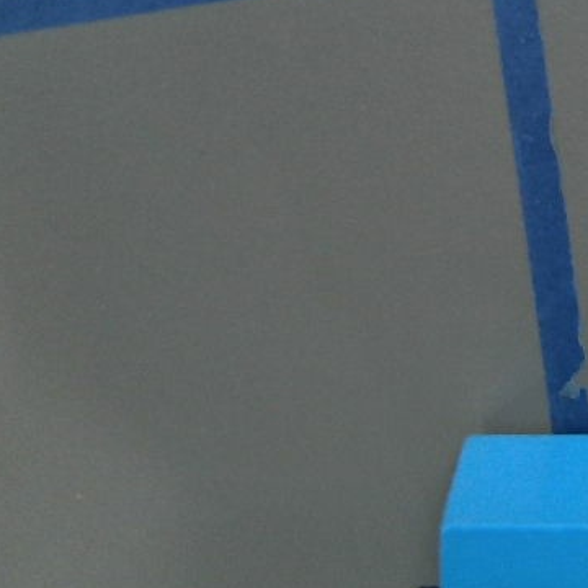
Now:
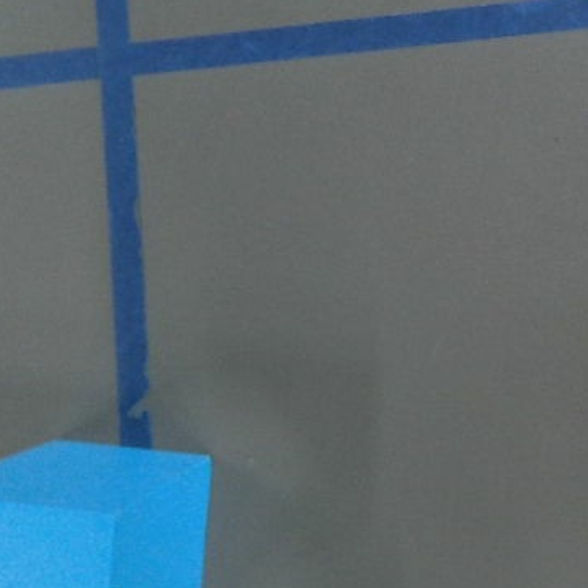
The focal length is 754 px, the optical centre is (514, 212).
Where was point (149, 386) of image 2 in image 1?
[585, 357]
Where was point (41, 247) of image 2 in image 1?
[424, 190]
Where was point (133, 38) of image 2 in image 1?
out of view
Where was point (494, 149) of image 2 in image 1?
out of view
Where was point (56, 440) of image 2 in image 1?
[467, 432]
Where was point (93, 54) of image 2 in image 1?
out of view
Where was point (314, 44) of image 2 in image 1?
out of view
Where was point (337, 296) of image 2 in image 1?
out of view
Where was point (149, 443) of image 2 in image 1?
out of view
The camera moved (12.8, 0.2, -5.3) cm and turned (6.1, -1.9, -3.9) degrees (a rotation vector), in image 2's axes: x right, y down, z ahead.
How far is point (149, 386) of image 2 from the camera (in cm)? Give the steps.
Same point in image 1: (585, 357)
Lens distortion: small
Without the rotation = (585, 357) rotated by (-6.1, 1.9, 3.9) degrees = (599, 448)
Disparity in x = 599 − 149 = 450 px
Pixels from centre = 599 − 514 = 85 px
Depth = (focal length × move right − pixels from centre × move ahead) / disparity = (754 × 12.8 − 85 × (-5.3)) / 450 = (9651.2 − (-450.5)) / 450 = 10101.7 / 450 = 22.4 cm
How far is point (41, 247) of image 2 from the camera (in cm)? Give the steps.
Same point in image 1: (424, 190)
Lens distortion: small
Without the rotation = (424, 190) rotated by (-6.1, 1.9, 3.9) degrees = (448, 265)
Disparity in x = 448 − 41 = 407 px
Pixels from centre = 448 − 514 = -66 px
Depth = (focal length × move right − pixels from centre × move ahead) / disparity = (754 × 12.8 − (-66) × (-5.3)) / 407 = (9651.2 − 349.8) / 407 = 9301.4 / 407 = 22.9 cm
